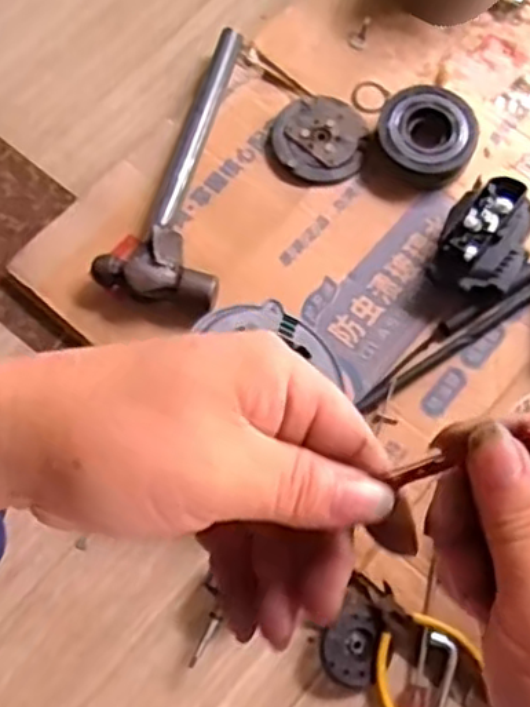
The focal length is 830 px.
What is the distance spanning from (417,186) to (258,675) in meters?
0.51

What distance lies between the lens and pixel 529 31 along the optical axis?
966mm

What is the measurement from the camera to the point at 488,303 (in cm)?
81.6

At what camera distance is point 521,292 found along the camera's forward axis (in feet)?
2.72

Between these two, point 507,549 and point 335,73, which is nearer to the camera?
point 507,549

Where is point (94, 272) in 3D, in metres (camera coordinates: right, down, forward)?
(-0.167, -0.079, 0.830)

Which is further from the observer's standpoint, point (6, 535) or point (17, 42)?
point (17, 42)

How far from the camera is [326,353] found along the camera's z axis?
78.3 centimetres

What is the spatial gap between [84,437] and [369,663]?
0.56 m

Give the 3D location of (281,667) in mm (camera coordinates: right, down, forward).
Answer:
(15, 277, 726)

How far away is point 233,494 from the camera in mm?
239

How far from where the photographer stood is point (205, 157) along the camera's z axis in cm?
89.2

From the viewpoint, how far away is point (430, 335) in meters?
0.83

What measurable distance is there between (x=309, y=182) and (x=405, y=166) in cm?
10.3

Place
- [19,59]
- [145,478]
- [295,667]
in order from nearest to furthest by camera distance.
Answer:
1. [145,478]
2. [295,667]
3. [19,59]

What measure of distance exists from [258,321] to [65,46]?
1.509 ft

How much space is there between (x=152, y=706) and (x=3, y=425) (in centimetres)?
56.1

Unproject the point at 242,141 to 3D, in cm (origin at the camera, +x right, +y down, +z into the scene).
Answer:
(-2.3, -22.9, 91.1)

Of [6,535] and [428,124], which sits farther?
[428,124]

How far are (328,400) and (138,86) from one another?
2.620 feet

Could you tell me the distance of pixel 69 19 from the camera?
3.308ft

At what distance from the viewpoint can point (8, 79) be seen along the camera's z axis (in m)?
0.99

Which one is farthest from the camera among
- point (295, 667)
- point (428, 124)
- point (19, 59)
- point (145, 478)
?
point (19, 59)
